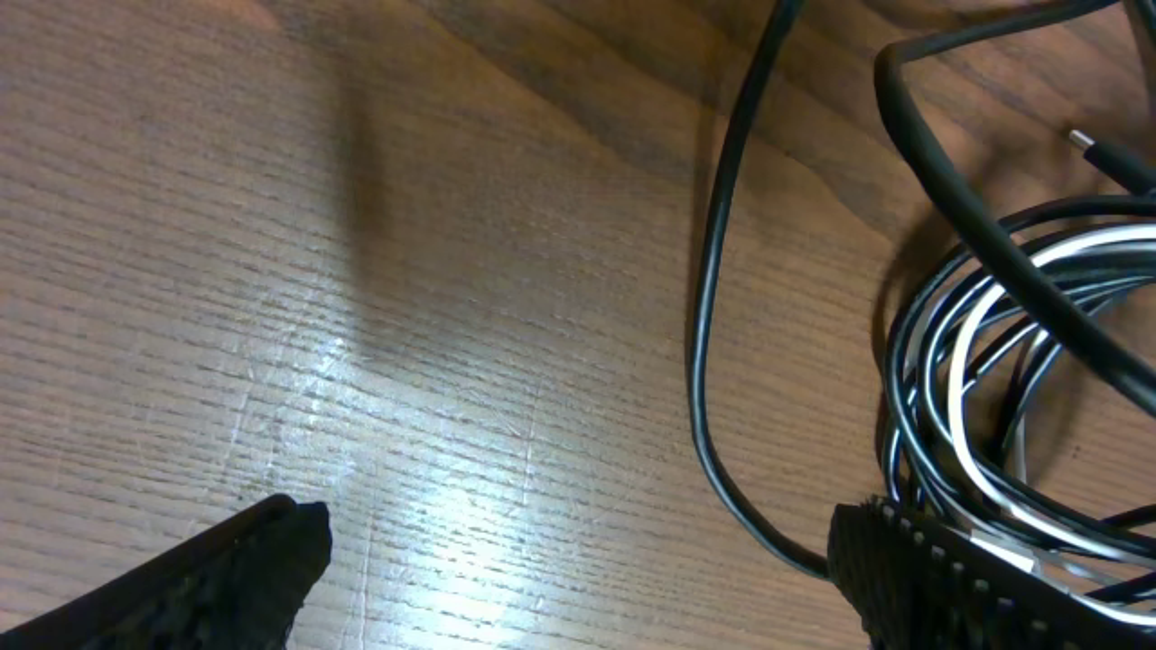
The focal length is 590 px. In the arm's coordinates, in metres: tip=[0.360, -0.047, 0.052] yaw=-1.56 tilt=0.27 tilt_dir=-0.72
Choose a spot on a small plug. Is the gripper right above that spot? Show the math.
Small plug: at (1122, 165)
Spot straight below the gripper: (536, 393)
Offset right in the picture ≈ 0.150 m
Offset up in the picture ≈ 0.059 m
Picture right, in the arm's axes = (cos(yaw), sin(yaw)) = (cos(-1.56), sin(-1.56)) = (0.011, -1.000)
Picture up, in the arm's axes = (-sin(yaw), cos(yaw)) = (1.000, 0.011)
Move = offset right × picture right + offset up × picture up = 0.150 × (0.011, -1.000) + 0.059 × (1.000, 0.011) = (0.061, -0.149) m
Goal = tip + move = (0.360, -0.047) + (0.061, -0.149) = (0.421, -0.196) m
Length of the move = √(0.061² + (-0.149)²) = 0.161 m
Lined up (within 0.02 m)? 0.161 ≥ 0.02, so no
